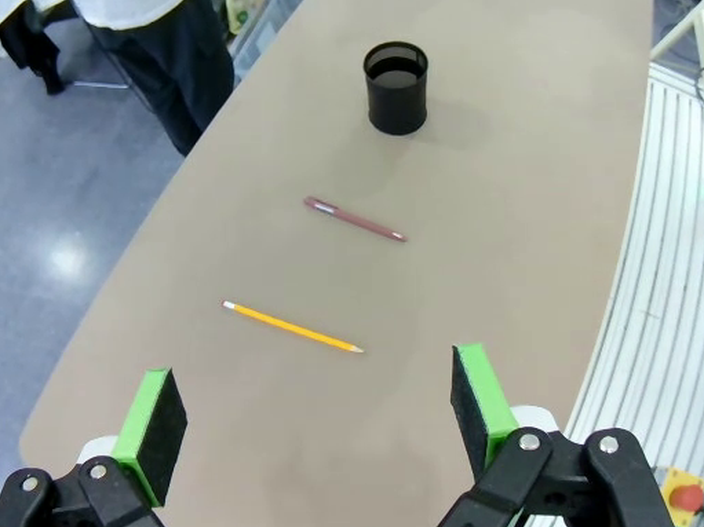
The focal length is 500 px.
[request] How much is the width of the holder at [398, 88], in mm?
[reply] about 76 millimetres
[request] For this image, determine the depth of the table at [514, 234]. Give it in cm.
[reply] about 58.4 centimetres
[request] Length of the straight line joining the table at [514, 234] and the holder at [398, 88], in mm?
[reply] about 229 millimetres
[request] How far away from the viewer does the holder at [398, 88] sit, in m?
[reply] about 0.585 metres
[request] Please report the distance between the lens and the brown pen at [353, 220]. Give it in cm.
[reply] about 62.8 centimetres
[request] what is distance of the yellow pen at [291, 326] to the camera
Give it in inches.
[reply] about 22.9 inches
